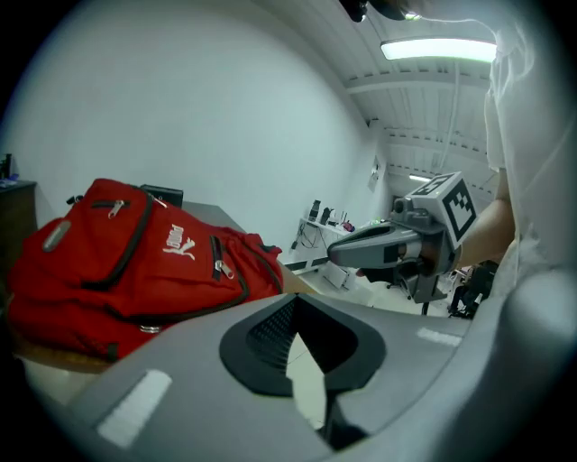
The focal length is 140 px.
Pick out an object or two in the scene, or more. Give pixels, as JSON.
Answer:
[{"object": "backpack", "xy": [135, 263]}]

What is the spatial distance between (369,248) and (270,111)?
127.3 centimetres

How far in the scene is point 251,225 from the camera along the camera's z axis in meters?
1.18

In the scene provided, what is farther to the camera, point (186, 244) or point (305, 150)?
point (305, 150)

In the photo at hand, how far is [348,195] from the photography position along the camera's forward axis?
2.12 meters

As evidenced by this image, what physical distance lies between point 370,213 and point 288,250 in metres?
2.37

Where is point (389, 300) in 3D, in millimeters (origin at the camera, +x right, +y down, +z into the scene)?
(1729, 1235, 1902)

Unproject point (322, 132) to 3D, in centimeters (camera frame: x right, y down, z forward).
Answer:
(35.7, -110.0, 131.6)

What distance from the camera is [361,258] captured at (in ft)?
0.47

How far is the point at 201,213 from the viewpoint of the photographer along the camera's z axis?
0.64 meters

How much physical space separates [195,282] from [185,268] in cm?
2.4

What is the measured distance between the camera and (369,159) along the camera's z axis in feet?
6.62

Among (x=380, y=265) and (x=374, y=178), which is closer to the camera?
(x=380, y=265)

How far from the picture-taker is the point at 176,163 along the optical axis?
2.146 feet

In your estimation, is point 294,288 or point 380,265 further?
point 294,288

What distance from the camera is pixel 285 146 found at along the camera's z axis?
111.4 centimetres

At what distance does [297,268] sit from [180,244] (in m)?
1.77

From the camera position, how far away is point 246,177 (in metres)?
1.00
